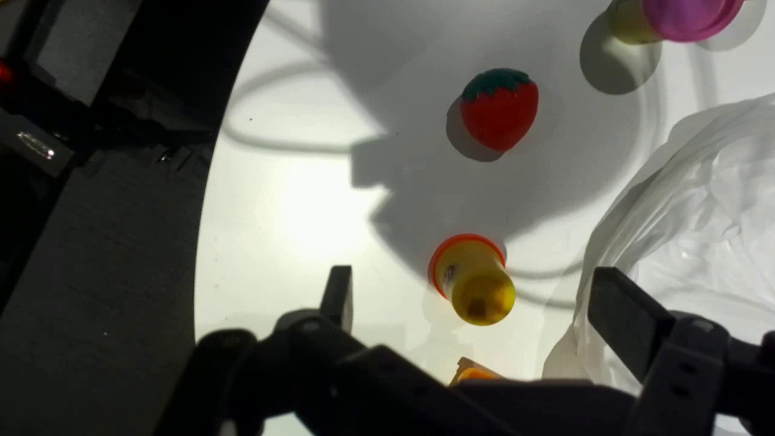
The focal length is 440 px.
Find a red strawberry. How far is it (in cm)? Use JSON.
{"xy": [501, 113], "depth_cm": 25.5}
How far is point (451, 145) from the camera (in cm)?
29.8
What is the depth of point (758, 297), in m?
0.31
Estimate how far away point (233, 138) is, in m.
0.29
